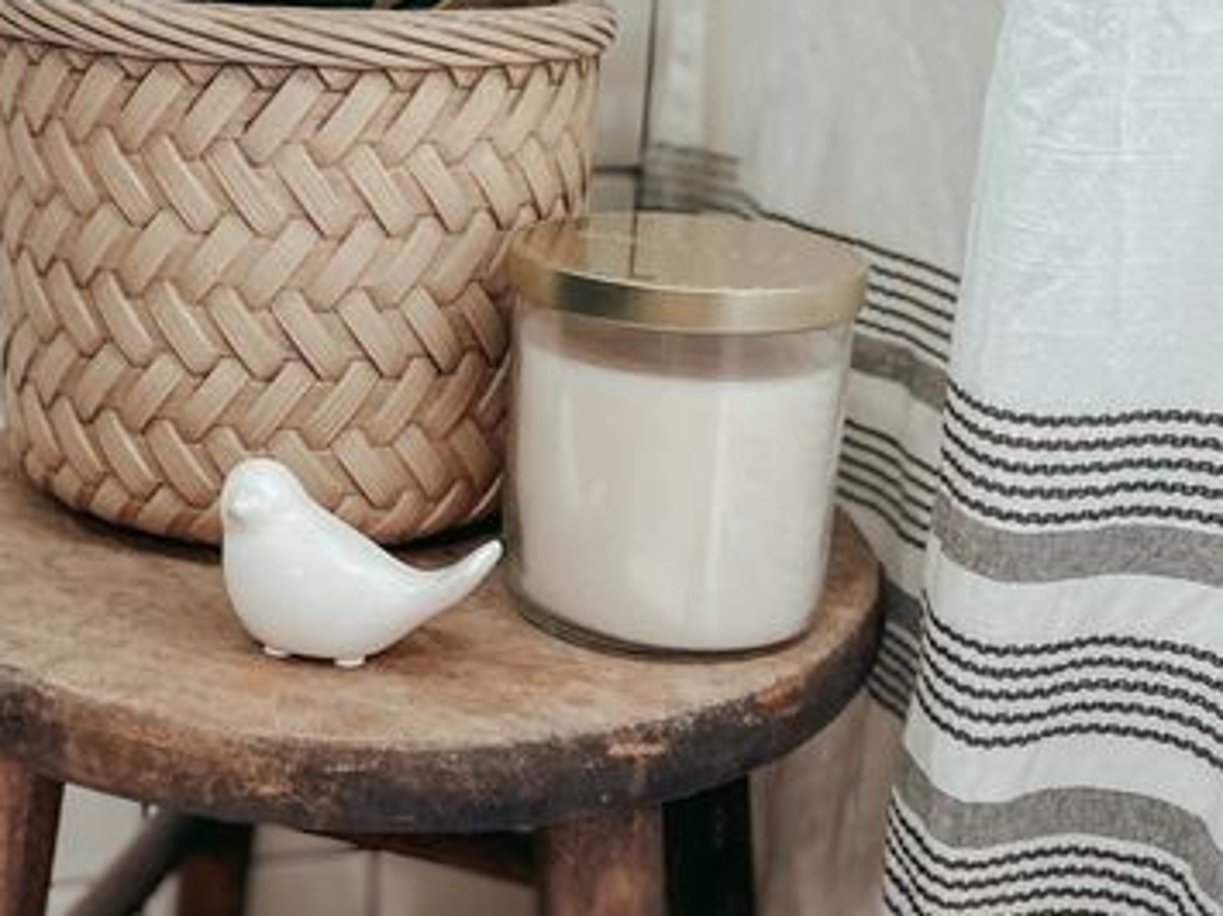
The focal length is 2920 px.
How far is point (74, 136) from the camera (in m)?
0.843
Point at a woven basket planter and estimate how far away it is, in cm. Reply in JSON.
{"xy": [270, 239], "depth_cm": 83.2}
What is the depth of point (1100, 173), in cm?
77.7
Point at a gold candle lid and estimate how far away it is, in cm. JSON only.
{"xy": [690, 273], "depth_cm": 81.0}
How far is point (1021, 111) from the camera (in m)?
0.779
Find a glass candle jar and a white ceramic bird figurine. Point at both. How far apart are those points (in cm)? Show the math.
Glass candle jar: at (676, 425), depth ~ 80.2 cm
White ceramic bird figurine: at (325, 573), depth ~ 80.8 cm
Gap across the image ~ 10.5 cm
Depth gap = 80.8 - 80.2 = 0.6 cm
Straight-line distance = sqrt(gap across the image**2 + depth gap**2) = sqrt(10.5**2 + 0.6**2) = 10.5 cm
